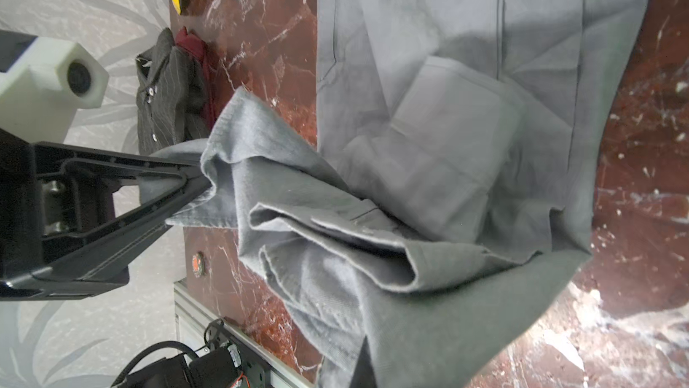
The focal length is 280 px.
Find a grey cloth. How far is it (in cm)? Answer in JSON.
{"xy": [480, 28], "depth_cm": 19.7}
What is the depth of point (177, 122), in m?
0.425
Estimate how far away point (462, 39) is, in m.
0.204
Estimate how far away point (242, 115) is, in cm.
14.9
